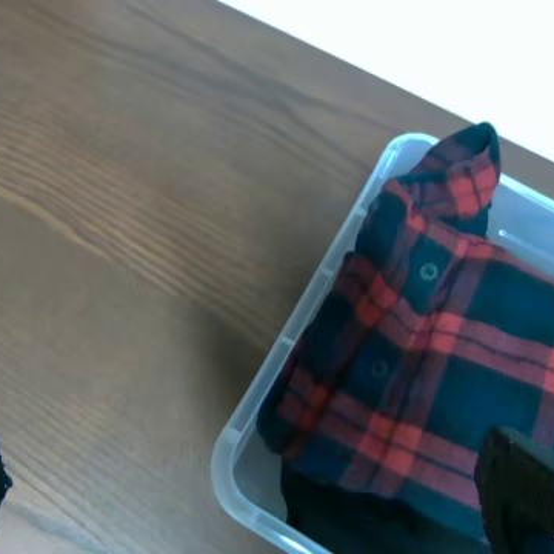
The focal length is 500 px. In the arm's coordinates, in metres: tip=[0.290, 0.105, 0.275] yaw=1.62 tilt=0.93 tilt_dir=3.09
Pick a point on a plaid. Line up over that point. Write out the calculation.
Plaid: at (456, 347)
Going straight down, the gripper lands at: (171, 510)
Gap right in the picture ≈ 0.157 m
Gap up in the picture ≈ 0.084 m
Picture right, in the arm's axes = (cos(yaw), sin(yaw)) = (cos(1.62), sin(1.62)) = (-0.049, 0.999)
Picture up, in the arm's axes = (-sin(yaw), cos(yaw)) = (-0.999, -0.049)
Move = gap right · picture right + gap up · picture up = 0.157 · (-0.049, 0.999) + 0.084 · (-0.999, -0.049) = (-0.092, 0.153) m
Target = tip + move = (0.290, 0.105) + (-0.092, 0.153) = (0.198, 0.258) m
Length of the move = √((-0.092)² + 0.153²) = 0.179 m
Lined up before moving (within 0.02 m)? 0.179 ≥ 0.02, so no
